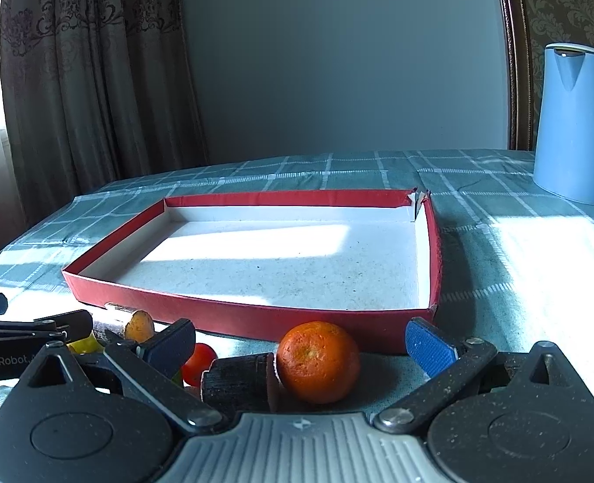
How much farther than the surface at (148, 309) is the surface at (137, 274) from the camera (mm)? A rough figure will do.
76
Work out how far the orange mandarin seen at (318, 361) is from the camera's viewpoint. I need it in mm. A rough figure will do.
152
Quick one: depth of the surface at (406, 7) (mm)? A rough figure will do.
847
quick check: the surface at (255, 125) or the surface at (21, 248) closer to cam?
surface at (21, 248)
